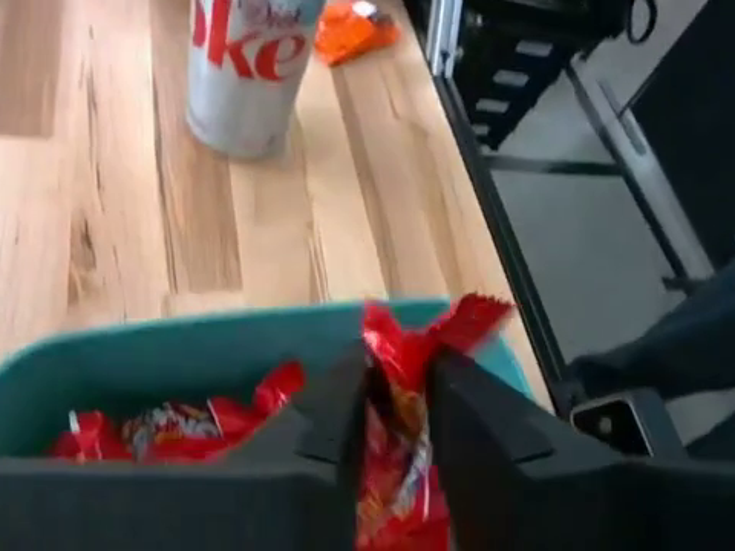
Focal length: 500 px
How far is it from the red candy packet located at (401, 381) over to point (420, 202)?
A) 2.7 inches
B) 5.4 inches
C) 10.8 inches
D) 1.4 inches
C
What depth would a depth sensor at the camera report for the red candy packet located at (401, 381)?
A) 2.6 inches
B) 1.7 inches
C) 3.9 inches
C
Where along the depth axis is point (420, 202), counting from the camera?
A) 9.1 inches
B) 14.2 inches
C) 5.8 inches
B
